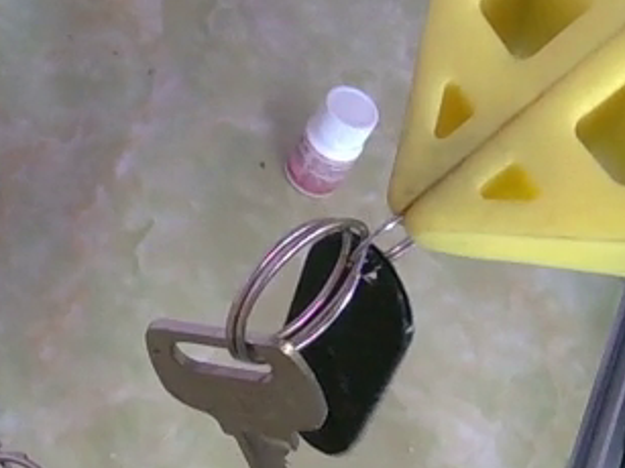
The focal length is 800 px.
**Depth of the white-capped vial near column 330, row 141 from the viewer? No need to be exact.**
0.37m

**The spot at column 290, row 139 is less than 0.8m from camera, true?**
Yes

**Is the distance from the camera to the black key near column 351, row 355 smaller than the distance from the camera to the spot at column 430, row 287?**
Yes

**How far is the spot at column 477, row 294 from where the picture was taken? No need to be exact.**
0.40m

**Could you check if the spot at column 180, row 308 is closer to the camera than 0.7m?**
Yes

